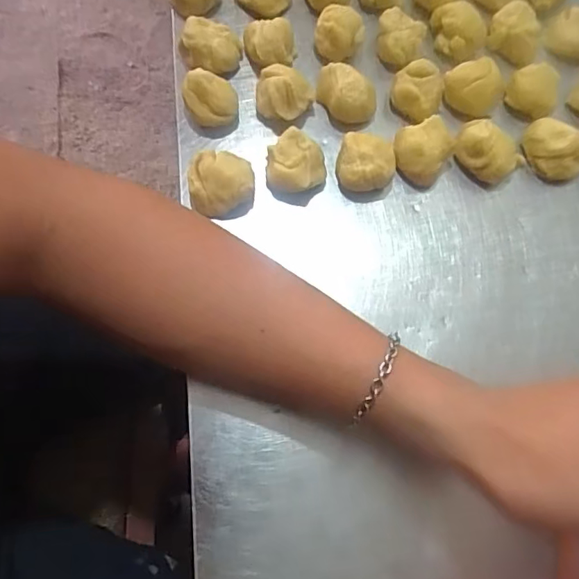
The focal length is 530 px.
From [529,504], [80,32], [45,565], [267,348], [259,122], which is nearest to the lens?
[529,504]

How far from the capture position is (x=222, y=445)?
1.042ft

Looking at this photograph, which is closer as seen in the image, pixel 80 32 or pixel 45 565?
pixel 45 565

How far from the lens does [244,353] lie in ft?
0.909

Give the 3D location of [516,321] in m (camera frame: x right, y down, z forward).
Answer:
(0.154, 0.022, 0.356)

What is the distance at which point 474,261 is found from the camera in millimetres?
369

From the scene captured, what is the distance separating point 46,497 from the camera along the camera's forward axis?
1.777ft

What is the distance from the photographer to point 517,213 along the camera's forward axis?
38.5 centimetres

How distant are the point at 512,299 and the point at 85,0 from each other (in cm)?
136.9

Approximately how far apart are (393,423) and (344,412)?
1.01 inches

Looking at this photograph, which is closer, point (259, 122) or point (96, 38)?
point (259, 122)

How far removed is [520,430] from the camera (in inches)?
9.71

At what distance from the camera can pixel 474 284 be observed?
36.4 centimetres

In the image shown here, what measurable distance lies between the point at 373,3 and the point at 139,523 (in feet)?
1.855

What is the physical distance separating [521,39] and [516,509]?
0.352 metres

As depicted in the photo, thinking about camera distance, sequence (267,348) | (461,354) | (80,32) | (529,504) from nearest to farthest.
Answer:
(529,504)
(267,348)
(461,354)
(80,32)

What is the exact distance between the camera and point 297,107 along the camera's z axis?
1.218 feet

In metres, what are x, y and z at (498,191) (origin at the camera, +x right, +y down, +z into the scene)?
(0.154, -0.072, 0.389)

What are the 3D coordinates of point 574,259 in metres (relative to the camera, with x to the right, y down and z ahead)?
(0.203, -0.021, 0.375)

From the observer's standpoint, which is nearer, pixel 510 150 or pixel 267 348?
pixel 267 348

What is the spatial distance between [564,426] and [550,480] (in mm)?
27

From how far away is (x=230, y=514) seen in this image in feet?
1.009

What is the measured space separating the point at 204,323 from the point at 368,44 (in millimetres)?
278
